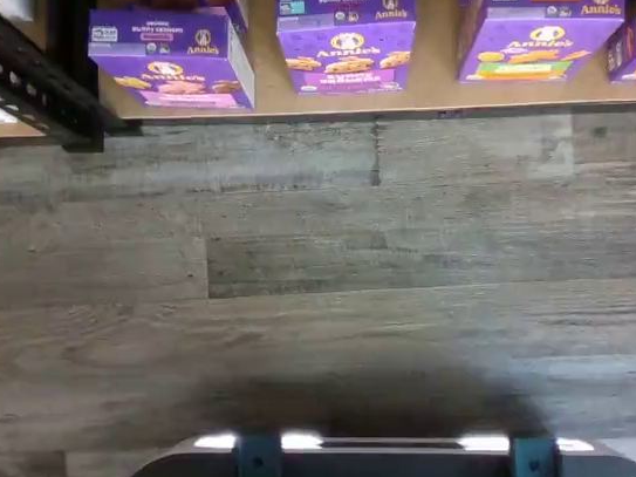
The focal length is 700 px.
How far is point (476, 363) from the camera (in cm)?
94.3
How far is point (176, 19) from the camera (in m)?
0.70
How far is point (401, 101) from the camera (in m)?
0.90
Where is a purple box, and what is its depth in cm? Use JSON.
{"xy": [344, 42], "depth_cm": 73.0}
